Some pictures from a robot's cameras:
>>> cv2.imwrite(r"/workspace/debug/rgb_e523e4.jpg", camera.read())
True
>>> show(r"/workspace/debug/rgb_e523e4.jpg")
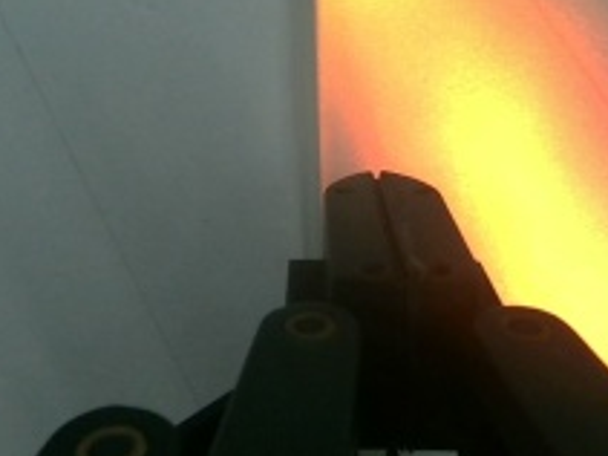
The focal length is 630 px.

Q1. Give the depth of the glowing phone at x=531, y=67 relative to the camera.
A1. roughly 11.5cm

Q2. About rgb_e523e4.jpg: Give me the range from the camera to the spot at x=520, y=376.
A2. roughly 6.4cm

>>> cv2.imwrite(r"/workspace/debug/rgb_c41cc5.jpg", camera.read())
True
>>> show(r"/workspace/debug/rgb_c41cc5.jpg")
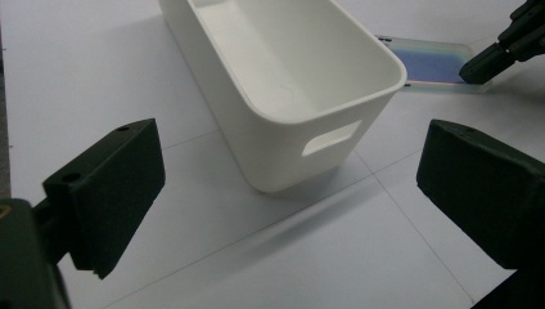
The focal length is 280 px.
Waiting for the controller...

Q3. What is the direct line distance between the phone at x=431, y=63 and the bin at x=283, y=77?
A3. roughly 17.8cm

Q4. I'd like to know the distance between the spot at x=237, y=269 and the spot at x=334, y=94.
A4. roughly 15.1cm

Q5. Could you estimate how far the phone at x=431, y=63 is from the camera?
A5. roughly 31.9cm

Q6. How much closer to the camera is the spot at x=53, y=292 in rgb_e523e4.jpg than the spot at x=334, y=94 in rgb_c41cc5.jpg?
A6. 10.2cm

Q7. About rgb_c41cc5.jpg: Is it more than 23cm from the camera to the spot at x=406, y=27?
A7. yes

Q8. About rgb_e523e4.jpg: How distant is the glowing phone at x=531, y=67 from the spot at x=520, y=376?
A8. roughly 7.1cm

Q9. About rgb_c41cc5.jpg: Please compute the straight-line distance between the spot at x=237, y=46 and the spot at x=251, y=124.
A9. roughly 19.0cm

